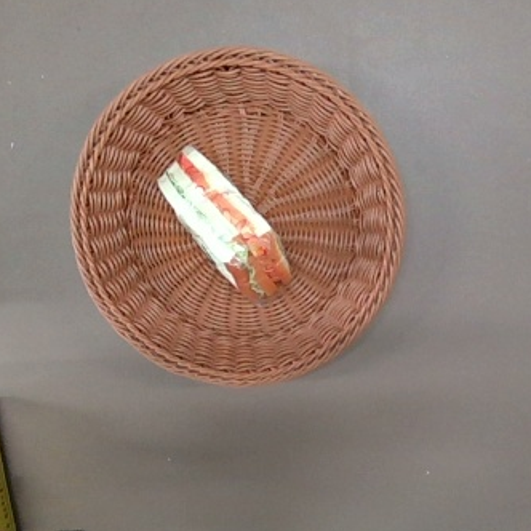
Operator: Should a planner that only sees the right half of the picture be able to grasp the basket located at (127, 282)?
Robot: no
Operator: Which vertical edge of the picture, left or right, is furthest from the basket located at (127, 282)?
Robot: right
